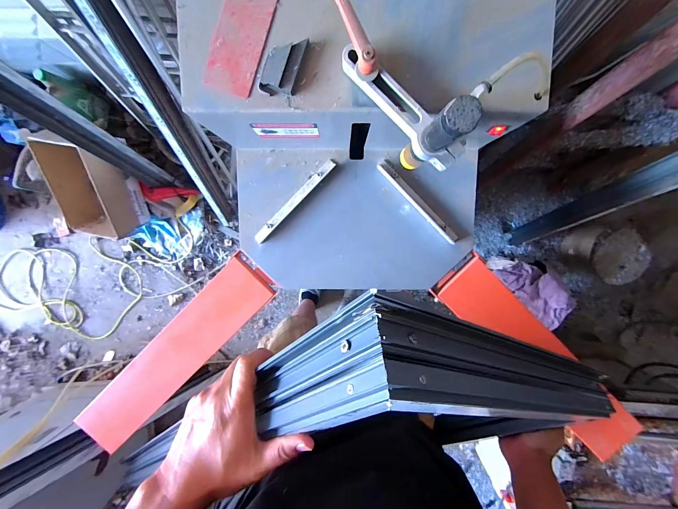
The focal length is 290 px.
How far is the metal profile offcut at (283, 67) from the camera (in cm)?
37.8
